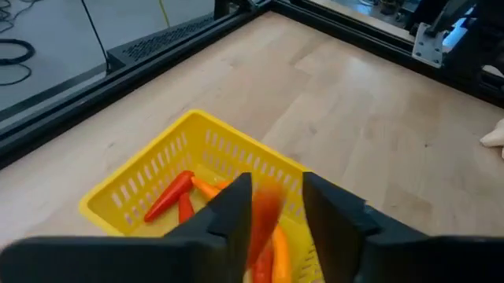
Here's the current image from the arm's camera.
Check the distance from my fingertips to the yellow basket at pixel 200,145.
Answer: I'd put it at 13.1 cm.
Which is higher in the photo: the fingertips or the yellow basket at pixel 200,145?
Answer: In the photo, the yellow basket at pixel 200,145 appears higher than the fingertips.
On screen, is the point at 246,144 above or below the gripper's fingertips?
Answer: The point at 246,144 appears above the gripper's fingertips in the image.
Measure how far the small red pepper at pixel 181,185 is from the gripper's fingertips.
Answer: Around 12.5 cm to the small red pepper at pixel 181,185.
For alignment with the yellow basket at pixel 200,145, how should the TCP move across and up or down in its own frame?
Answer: The alignment correction needed for the yellow basket at pixel 200,145 in the gripper's own frame is 5.8 cm left and 2.3 cm down.
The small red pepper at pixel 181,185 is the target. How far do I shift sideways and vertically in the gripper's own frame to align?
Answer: In the gripper's own frame, pointing the fingers straight at the small red pepper at pixel 181,185 calls for a shift of 7.1 cm left and 4.9 cm down.
